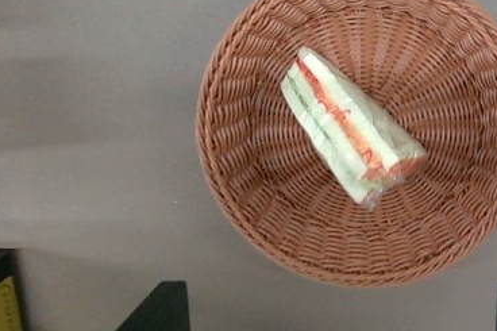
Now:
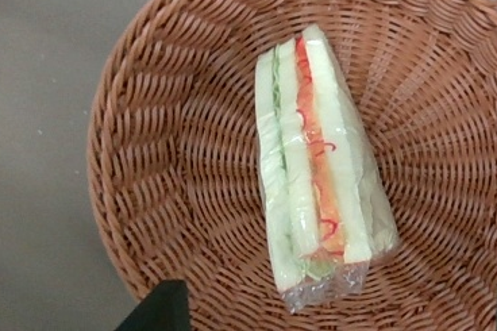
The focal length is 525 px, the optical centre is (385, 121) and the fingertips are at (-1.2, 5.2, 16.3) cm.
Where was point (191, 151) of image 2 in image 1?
[271, 165]
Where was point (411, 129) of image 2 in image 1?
[395, 78]
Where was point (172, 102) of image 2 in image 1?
[244, 140]
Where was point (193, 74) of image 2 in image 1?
[247, 116]
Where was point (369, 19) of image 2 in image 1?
[334, 24]
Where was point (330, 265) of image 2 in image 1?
[379, 175]
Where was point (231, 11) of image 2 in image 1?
[249, 65]
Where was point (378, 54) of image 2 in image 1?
[351, 43]
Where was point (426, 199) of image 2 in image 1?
[430, 119]
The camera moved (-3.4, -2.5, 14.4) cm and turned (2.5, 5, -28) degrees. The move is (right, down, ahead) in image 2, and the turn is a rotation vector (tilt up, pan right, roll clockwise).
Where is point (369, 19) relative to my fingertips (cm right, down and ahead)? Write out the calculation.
Same point in image 1: (334, 24)
Lens distortion: small
With the camera's turn undone = (334, 24) rotated by (-2.5, -5, 28) degrees = (336, 22)
Parallax in x = 336 − 369 = -33 px
Pixels from centre = 336 − 385 = -49 px
Depth = (focal length × move right − pixels from centre × move ahead) ÷ parallax = (525 × (-3.4) − (-49) × 14.4) ÷ (-33) = (-1785 − (-705.6)) ÷ (-33) = -1079.4 ÷ (-33) = 32.7 cm
Right of the camera = (x − centre x) × depth ÷ focal length = (369 − 385) × 32.7 ÷ 525 = -1.0 cm
Down from the camera = (y − centre y) × depth ÷ focal length = (19 − 121) × 32.7 ÷ 525 = -6.4 cm
From the fingertips = (right, down, depth) − fingertips = (-1.0, -6.4, 32.7) − (-1.2, 5.2, 16.3) = (0.2, -11.6, 16.4) cm
Between the fingers? no
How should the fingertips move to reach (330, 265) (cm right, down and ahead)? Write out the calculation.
Same point in image 1: (379, 175)
Lens distortion: small
With the camera's turn undone = (379, 175) rotated by (-2.5, -5, 28) degrees = (304, 177)
Parallax in y = 177 − 265 = -88 px
Pixels from centre = 177 − 121 = 56 px
Depth = (focal length × move down − pixels from centre × move ahead) ÷ parallax = (525 × (-2.5) − 56 × 14.4) ÷ (-88) = (-1312.5 − 806.4) ÷ (-88) = -2118.9 ÷ (-88) = 24.1 cm
Right of the camera = (x − centre x) × depth ÷ focal length = (330 − 385) × 24.1 ÷ 525 = -2.5 cm
Down from the camera = (y − centre y) × depth ÷ focal length = (265 − 121) × 24.1 ÷ 525 = 6.6 cm
From the fingertips = (right, down, depth) − fingertips = (-2.5, 6.6, 24.1) − (-1.2, 5.2, 16.3) = (-1.3, 1.4, 7.8) cm
Between the fingers? no
